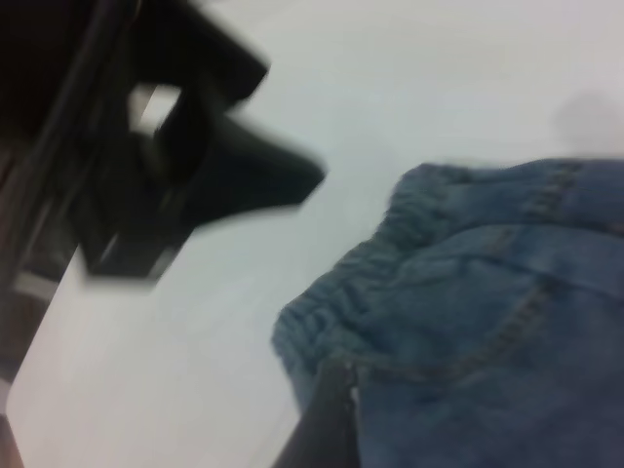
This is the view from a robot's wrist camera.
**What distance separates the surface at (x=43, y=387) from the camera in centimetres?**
67.8 cm.

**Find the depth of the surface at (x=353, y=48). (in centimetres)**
45.5 cm.

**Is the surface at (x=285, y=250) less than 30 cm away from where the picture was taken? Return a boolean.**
False

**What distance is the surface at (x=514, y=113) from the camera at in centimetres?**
32.3 cm.

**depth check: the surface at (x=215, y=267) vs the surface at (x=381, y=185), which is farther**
The surface at (x=215, y=267).

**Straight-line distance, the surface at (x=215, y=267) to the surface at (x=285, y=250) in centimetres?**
8.6 cm.

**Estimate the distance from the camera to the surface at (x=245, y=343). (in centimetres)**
42.9 cm.

